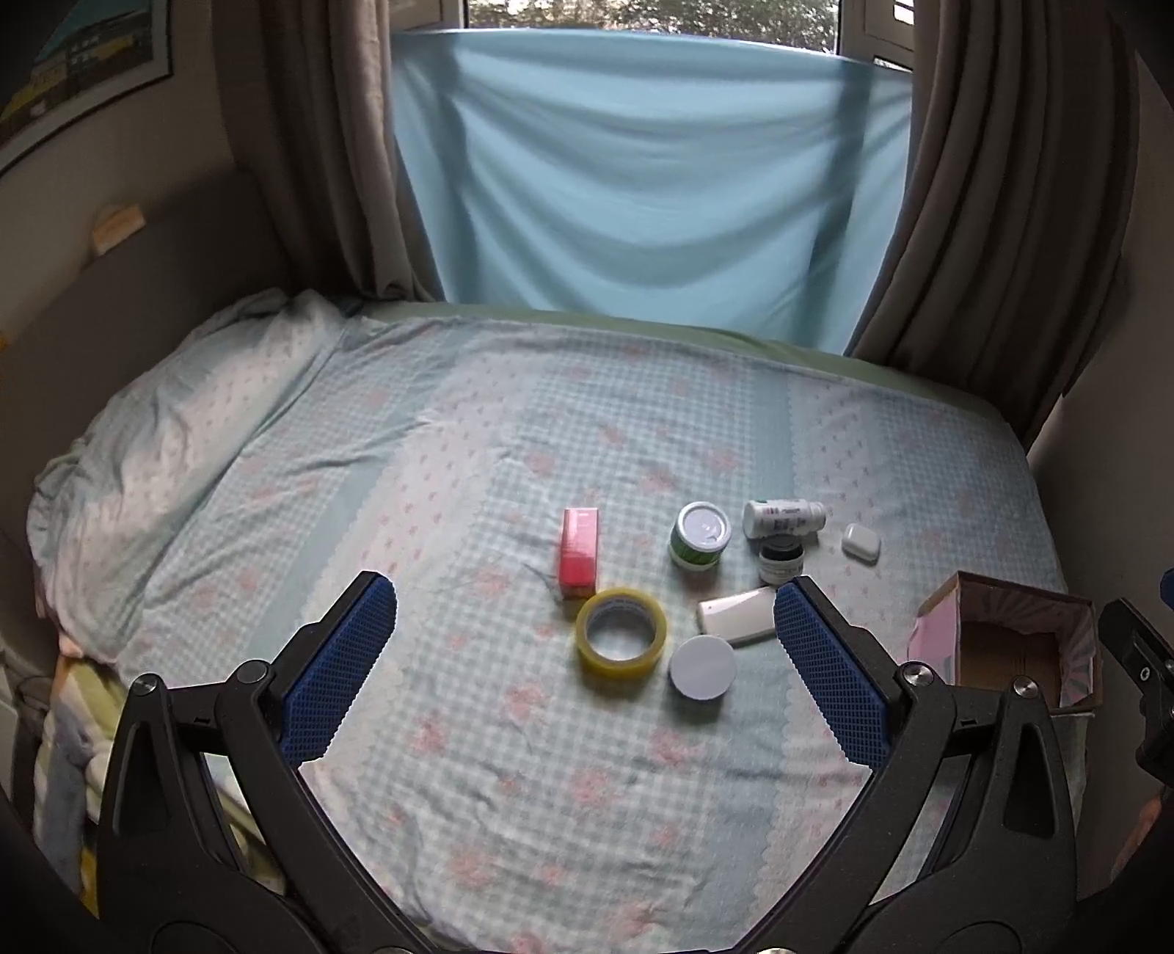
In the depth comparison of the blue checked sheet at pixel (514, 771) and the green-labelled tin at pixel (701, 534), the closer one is the blue checked sheet.
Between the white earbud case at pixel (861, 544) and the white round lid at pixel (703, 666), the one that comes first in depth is the white round lid.
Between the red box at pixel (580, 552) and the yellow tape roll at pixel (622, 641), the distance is 11.2 centimeters.
